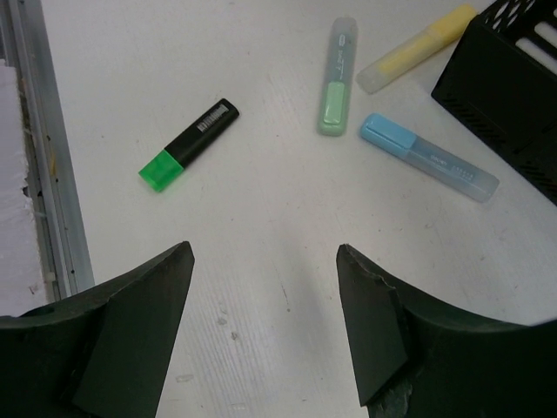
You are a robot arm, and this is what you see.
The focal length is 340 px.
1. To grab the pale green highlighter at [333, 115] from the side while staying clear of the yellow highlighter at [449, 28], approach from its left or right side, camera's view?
left
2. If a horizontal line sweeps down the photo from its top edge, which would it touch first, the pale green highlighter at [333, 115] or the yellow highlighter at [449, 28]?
the yellow highlighter
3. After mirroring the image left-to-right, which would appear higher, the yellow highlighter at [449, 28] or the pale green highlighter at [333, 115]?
the yellow highlighter
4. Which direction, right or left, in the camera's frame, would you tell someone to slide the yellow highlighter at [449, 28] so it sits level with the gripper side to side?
left
